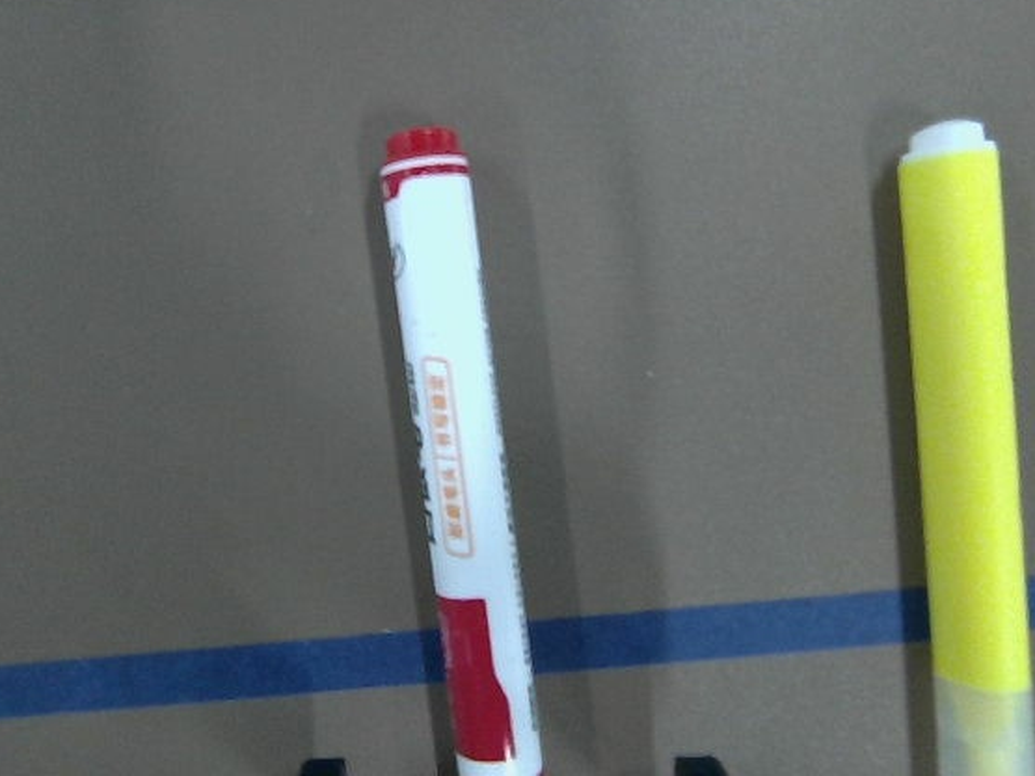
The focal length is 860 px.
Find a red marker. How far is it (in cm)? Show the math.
Position in the image: (423, 175)
Opposite edges: (421, 458), (503, 448)
Apparent size = sqrt((503 - 421)**2 + (458 - 448)**2) = 83 px
Real size ~ 1.4 cm
Depth = focal length * real size / apparent size = 860 * 1.4 / 83 = 14.5 cm
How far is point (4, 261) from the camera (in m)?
0.16
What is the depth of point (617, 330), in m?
0.16
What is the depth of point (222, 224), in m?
0.16
